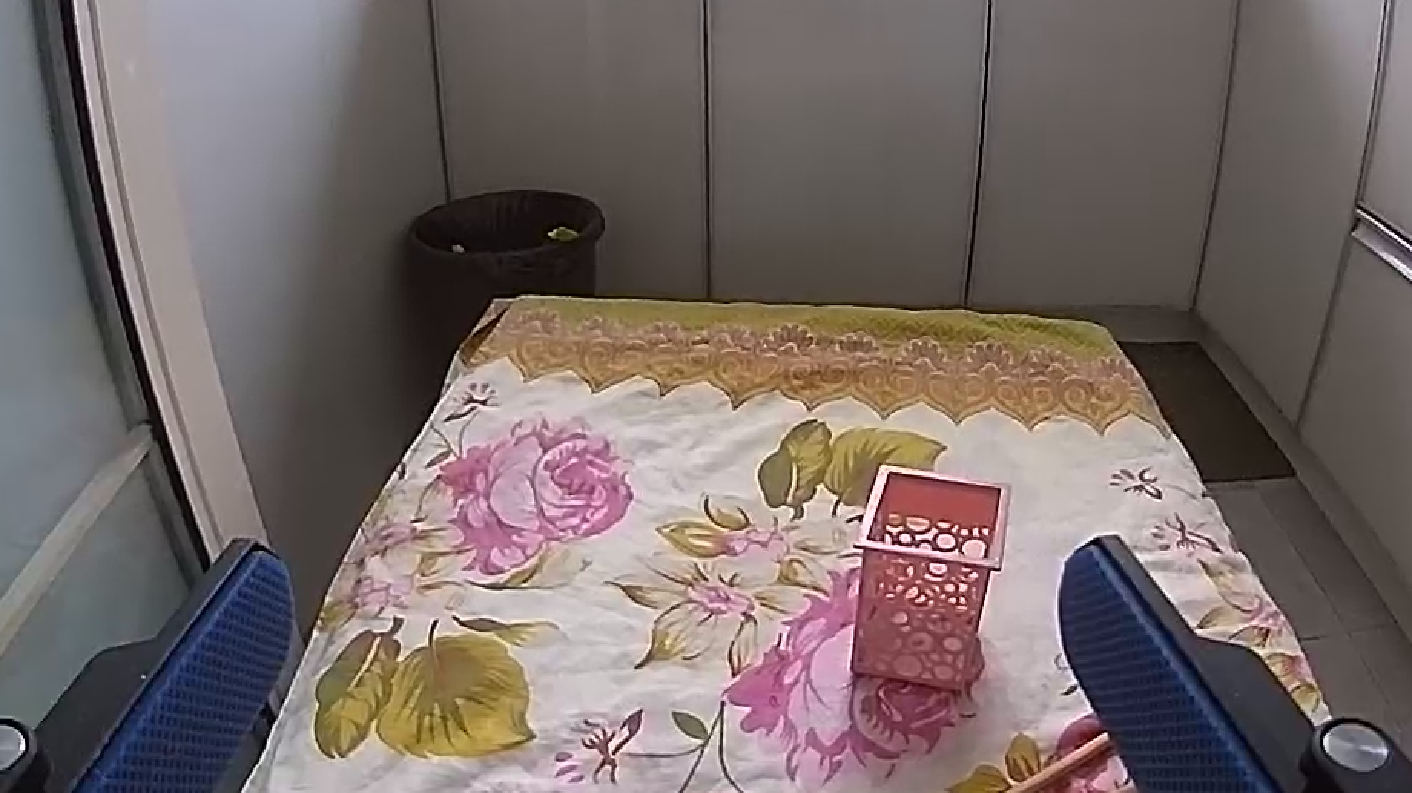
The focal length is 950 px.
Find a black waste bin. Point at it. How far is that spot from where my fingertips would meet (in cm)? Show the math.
Where the fingertips would meet: pixel (680, 534), depth ≈ 13.1 cm
Black waste bin: pixel (490, 264), depth ≈ 112.2 cm
Forward = object depth − fingertip depth = 112.2 − 13.1 = 99.1 cm
Right of the fingertips ≈ -22.9 cm
Down from the fingertips ≈ -6.3 cm
Total distance = √(forward² + right² + down²) = √(99.1² + (-22.9)² + (-6.3)²) = 101.9 cm
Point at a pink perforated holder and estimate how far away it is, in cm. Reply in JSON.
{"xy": [898, 625], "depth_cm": 48.5}
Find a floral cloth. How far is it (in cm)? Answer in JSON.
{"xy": [583, 721], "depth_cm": 47.7}
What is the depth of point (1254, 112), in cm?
118.7
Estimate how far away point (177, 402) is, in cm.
52.5
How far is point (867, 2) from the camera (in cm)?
126.2
